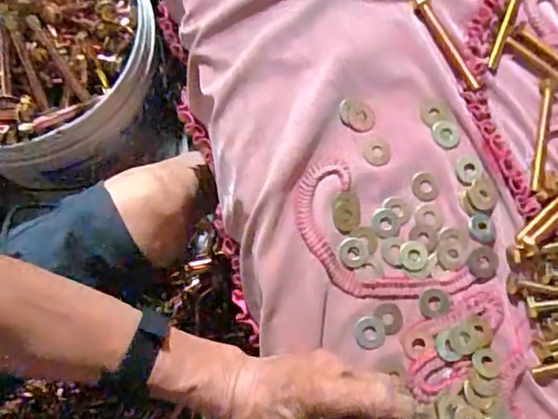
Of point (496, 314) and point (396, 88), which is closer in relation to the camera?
point (496, 314)

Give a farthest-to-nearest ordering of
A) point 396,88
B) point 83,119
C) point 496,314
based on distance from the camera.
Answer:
point 83,119 > point 396,88 > point 496,314

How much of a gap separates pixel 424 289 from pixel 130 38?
437 mm

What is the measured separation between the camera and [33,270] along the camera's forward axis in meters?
0.38

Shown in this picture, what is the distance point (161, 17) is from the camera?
61.8 cm

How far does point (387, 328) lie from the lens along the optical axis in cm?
45.7

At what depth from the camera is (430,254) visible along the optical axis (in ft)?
1.56

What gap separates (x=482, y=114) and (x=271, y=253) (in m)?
0.23

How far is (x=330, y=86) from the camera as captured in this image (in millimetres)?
494

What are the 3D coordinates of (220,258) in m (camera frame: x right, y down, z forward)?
(-0.094, 0.078, 0.888)

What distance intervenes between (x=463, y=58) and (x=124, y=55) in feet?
1.21

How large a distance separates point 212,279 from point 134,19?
0.40 metres

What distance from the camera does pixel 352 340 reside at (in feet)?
1.49

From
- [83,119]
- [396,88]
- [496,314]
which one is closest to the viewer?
[496,314]

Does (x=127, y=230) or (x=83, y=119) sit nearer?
(x=127, y=230)

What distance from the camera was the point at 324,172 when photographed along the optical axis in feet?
1.57

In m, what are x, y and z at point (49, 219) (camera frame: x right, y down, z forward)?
(-0.219, 0.009, 0.528)

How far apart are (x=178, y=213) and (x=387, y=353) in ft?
0.76

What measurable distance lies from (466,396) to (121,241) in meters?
0.34

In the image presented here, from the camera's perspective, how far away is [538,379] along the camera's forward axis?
449mm

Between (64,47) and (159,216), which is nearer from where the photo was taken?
(159,216)

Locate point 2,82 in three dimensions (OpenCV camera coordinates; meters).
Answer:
(-0.298, -0.137, 0.596)

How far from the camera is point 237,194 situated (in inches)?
18.87
